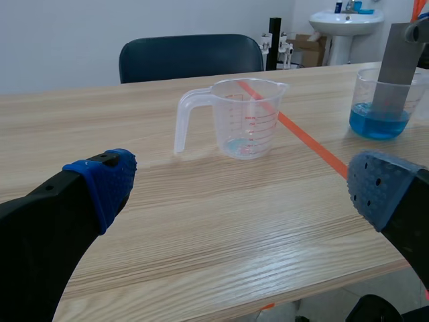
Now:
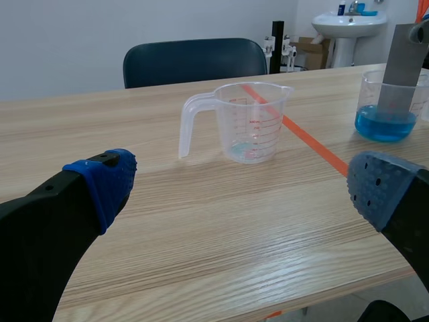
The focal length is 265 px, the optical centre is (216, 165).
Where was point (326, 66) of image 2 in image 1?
[323, 64]
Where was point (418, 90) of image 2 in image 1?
[412, 88]
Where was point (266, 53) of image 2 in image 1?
[263, 50]
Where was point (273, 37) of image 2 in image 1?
[270, 34]
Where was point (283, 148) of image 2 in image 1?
[279, 144]
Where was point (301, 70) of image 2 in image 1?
[297, 67]
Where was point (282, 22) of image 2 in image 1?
[279, 19]
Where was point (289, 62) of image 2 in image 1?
[285, 59]
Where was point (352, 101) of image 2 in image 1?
[347, 99]
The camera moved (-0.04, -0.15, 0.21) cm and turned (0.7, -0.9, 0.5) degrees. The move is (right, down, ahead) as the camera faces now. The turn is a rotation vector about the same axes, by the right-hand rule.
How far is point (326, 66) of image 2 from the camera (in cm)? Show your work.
In image 1: (323, 64)
Lens distortion: small
Without the rotation = (323, 64) rotated by (-0.7, 0.9, -0.5) degrees = (326, 66)
Disparity in x = 326 - 326 = 0 px, too small to triangulate
Estimated depth ≈ 252.3 cm
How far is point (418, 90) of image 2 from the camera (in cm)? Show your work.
In image 1: (412, 88)
Lens distortion: small
Without the rotation = (412, 88) rotated by (-0.7, 0.9, -0.5) degrees = (417, 89)
Disparity in x = 417 - 418 = -1 px, too small to triangulate
Estimated depth ≈ 33.0 cm
